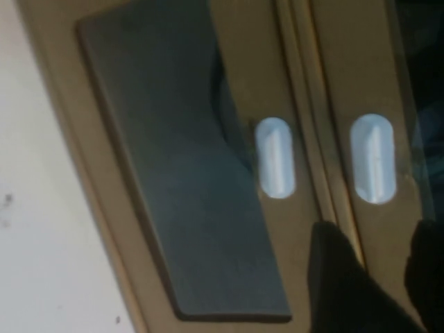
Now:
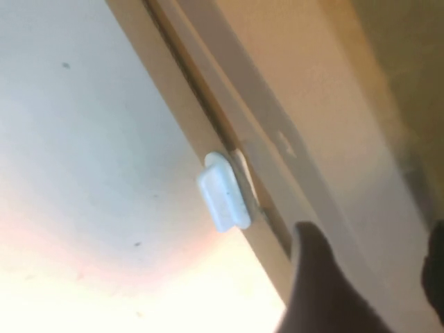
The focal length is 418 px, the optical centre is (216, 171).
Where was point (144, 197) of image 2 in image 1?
out of view
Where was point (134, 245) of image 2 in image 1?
out of view
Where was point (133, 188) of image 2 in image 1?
out of view
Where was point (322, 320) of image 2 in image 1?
on the gripper
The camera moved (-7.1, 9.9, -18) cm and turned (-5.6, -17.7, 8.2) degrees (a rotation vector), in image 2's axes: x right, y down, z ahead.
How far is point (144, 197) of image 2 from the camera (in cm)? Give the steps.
Match in image 1: out of view, so can't triangulate
Depth ≈ 30.1 cm
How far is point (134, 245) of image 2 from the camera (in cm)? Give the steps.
Match in image 1: out of view, so can't triangulate
Depth ≈ 28.7 cm
